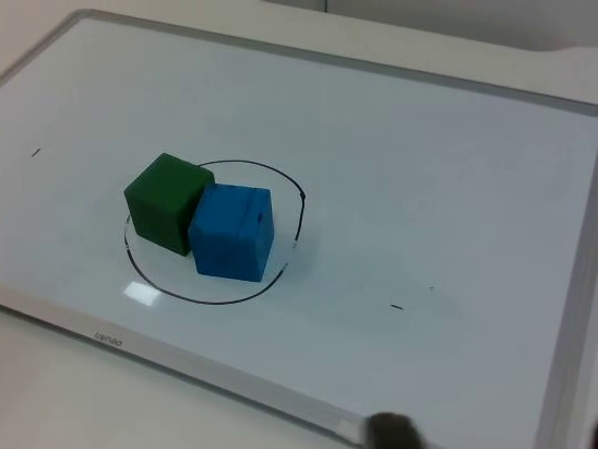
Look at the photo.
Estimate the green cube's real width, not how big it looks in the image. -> About 5.4 centimeters
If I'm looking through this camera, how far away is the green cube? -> About 48.1 centimeters
